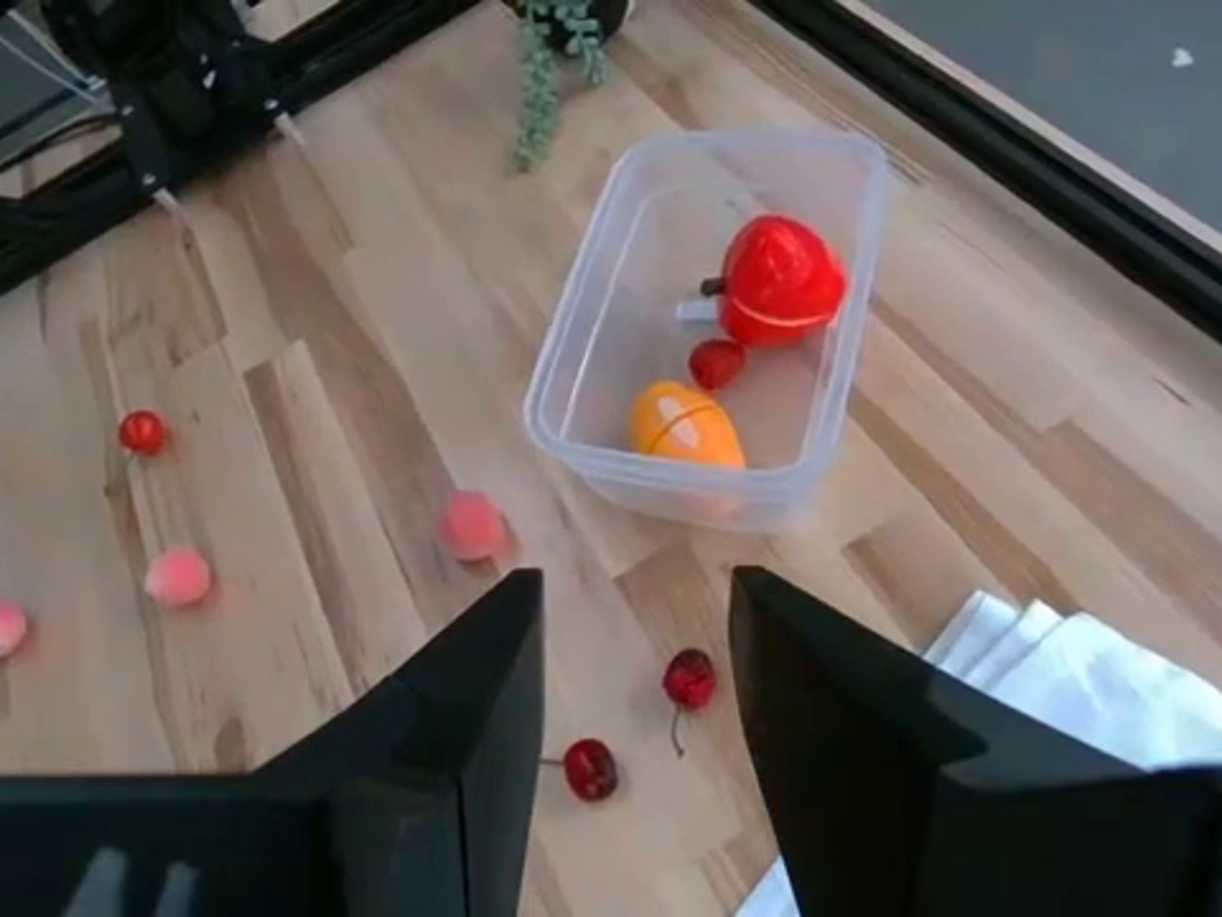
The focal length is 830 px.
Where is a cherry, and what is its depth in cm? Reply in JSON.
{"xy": [691, 673], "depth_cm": 33.6}
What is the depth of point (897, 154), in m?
0.449
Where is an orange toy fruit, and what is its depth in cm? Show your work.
Location: (686, 431)
Edge pixels: (632, 414), (735, 429)
Apparent size = √((735 − 632)² + (429 − 414)²) = 104 px
Real size ≈ 4.6 cm
Depth = focal length × real size ÷ apparent size = 830 × 4.6 ÷ 104 = 36.7 cm
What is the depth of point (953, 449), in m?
0.362
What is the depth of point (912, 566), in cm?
34.4
